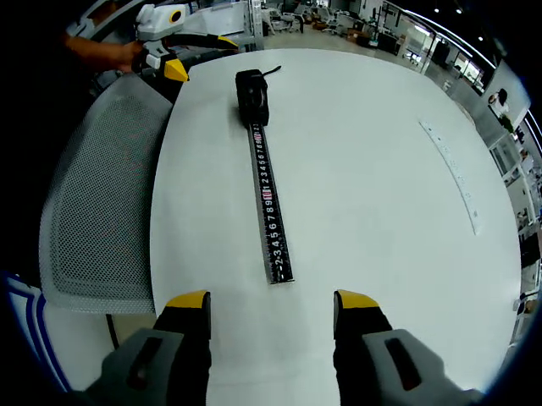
distant one of the spot at pixel 364,256, the spot at pixel 193,161 - the spot at pixel 193,161
lens-to-spot at pixel 285,359 distance - 5.9 inches
the spot at pixel 380,288 camera range - 6.9 inches
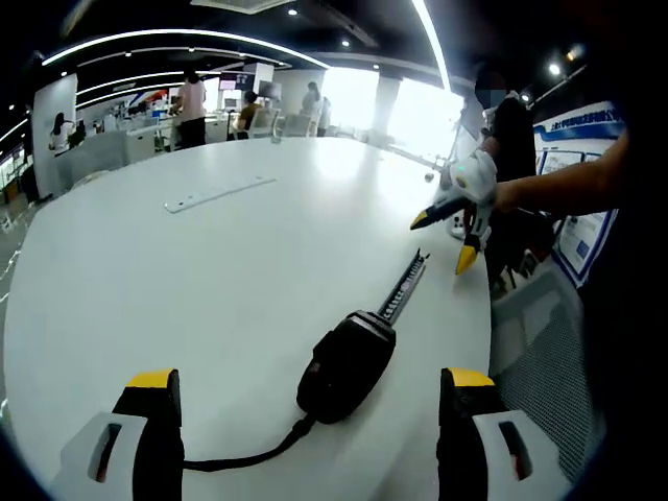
distant one of the spot at pixel 383,91, the spot at pixel 428,236 - the spot at pixel 383,91
lens-to-spot at pixel 223,105 distance - 111.6 inches
the spot at pixel 338,81 camera range - 162.8 inches
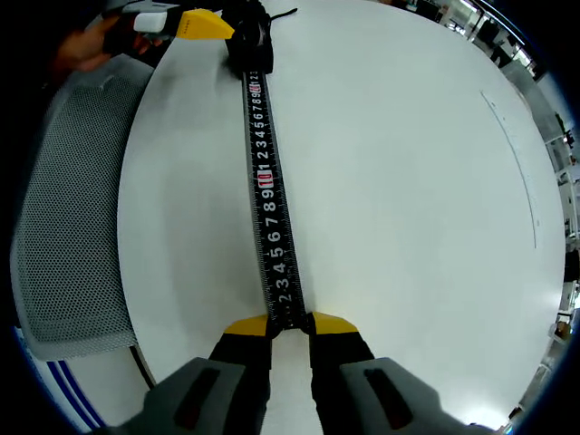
distant one of the spot at pixel 302,364, the spot at pixel 331,76 - the spot at pixel 331,76
lens-to-spot at pixel 369,239 distance - 5.1 inches
the spot at pixel 359,312 camera range - 4.9 inches
